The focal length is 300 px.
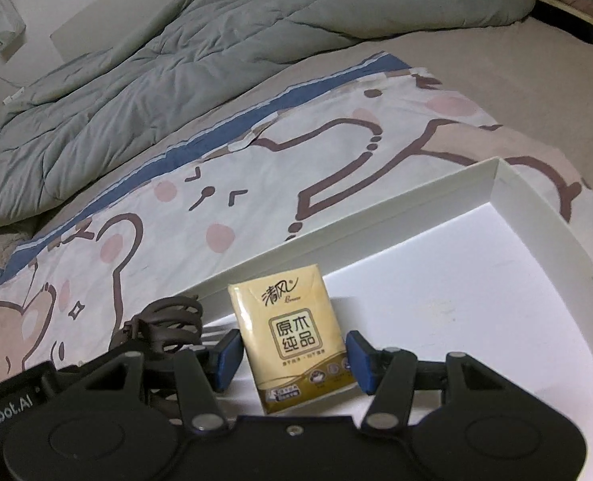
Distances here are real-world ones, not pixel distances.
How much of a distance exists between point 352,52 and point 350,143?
1.064 ft

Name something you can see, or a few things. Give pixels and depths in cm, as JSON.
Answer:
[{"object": "white box", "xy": [531, 209], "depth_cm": 17.2}, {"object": "yellow tissue pack", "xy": [291, 329], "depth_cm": 13.2}]

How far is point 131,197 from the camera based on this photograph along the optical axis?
1.237ft

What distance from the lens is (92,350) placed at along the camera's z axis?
0.257m

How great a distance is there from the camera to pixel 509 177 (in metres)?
0.186

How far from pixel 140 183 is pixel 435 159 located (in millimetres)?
398

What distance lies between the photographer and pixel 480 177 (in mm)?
201

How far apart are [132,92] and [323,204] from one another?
0.501m

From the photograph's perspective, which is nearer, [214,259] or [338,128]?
[214,259]

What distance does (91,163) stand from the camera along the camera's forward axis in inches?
19.33

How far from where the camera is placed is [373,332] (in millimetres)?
193

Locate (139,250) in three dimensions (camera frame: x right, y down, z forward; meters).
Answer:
(-0.187, 0.009, 0.318)

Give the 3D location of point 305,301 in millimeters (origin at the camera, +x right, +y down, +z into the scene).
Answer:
(4, 29, 140)

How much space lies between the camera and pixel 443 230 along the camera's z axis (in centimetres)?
22.2

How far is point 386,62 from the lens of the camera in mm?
419

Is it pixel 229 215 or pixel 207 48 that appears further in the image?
pixel 207 48

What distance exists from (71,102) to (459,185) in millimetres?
848

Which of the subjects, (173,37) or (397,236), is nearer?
(397,236)
